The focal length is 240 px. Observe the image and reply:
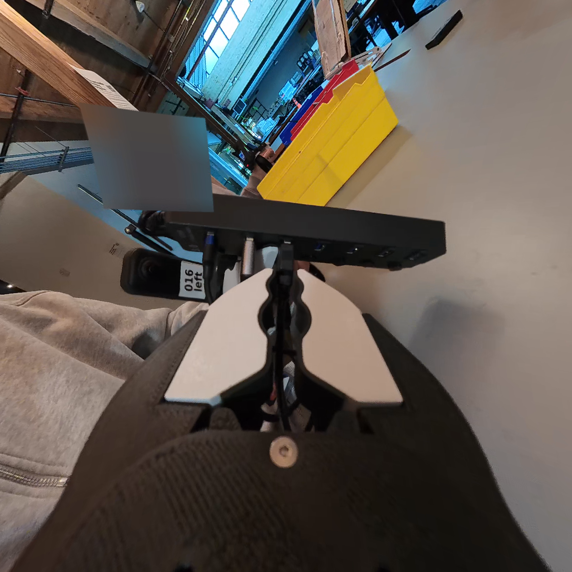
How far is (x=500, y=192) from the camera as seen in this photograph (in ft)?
0.651

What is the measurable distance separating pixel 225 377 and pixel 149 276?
0.654 ft

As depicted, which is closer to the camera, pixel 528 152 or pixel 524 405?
pixel 524 405

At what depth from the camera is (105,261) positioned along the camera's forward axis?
3.681 meters

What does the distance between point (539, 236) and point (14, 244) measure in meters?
5.131

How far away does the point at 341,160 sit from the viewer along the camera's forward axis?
433mm

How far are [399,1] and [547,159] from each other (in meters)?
4.003

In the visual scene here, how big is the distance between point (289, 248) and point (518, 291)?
0.480 feet

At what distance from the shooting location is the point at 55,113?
3.375 meters

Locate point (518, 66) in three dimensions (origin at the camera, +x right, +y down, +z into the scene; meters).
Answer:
(0.260, -0.245, 0.268)

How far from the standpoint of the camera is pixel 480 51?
35.0 centimetres

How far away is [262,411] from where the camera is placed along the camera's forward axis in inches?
8.48

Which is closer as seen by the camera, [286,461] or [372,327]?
[286,461]

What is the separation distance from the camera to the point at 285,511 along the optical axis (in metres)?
0.043

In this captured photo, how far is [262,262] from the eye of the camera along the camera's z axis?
0.155 m

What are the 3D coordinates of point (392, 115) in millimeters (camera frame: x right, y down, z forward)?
(181, -291, 409)

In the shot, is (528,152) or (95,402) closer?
(528,152)
